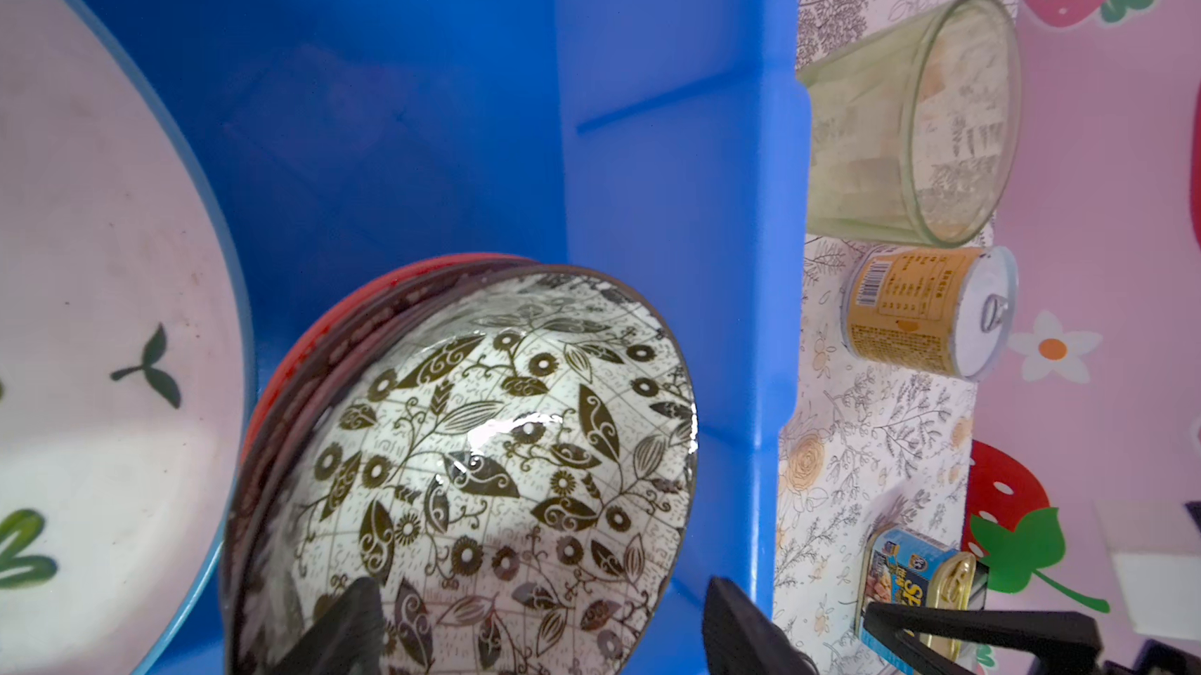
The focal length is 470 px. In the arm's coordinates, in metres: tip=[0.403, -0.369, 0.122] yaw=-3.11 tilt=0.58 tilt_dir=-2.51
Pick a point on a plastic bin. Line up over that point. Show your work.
Plastic bin: pixel (488, 71)
Spot straight below the gripper: (448, 481)
Gap right in the picture ≈ 0.031 m
Gap up in the picture ≈ 0.128 m
Picture right, in the arm's axes = (cos(yaw), sin(yaw)) = (cos(-3.11), sin(-3.11)) = (-1.000, -0.032)
Picture up, in the arm's axes = (-sin(yaw), cos(yaw)) = (0.032, -1.000)
Move = gap right · picture right + gap up · picture up = 0.031 · (-1.000, -0.032) + 0.128 · (0.032, -1.000) = (-0.027, -0.129) m
New position = tip + move = (0.403, -0.369) + (-0.027, -0.129) = (0.376, -0.498) m
Length of the move = √((-0.027)² + (-0.129)²) = 0.132 m
Lined up before the move (within 0.02 m)? 0.132 ≥ 0.02, so no
